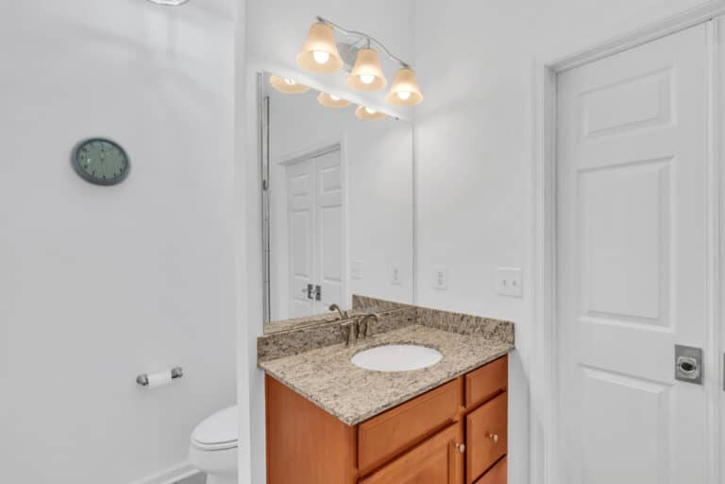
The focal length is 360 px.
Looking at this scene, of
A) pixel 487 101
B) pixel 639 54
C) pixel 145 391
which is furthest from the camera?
pixel 145 391

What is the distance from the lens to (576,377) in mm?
1437

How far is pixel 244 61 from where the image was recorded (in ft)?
4.18

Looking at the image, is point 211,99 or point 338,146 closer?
point 338,146

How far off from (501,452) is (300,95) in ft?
5.59

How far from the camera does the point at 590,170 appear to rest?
1.39 metres

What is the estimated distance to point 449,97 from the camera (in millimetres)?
1750

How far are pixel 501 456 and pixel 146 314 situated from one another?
188 cm

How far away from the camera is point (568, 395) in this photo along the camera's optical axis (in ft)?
4.78

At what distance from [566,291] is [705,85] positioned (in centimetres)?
81

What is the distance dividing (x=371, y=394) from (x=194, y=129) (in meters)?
1.86

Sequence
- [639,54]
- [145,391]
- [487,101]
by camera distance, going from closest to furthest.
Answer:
1. [639,54]
2. [487,101]
3. [145,391]

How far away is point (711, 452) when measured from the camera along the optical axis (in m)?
1.14

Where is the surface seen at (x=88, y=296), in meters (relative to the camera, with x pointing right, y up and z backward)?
(-1.35, -0.27, -1.75)

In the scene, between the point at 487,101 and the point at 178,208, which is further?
the point at 178,208

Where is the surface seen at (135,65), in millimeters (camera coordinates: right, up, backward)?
(-1204, 934, -1887)

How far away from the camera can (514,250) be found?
59.9 inches

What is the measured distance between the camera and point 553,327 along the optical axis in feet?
4.83

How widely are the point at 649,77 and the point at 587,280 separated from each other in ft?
2.46

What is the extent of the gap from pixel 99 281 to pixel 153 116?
3.01ft

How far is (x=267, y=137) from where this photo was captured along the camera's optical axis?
137cm

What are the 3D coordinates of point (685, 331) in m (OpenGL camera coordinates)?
(1.07, -0.30, -1.18)
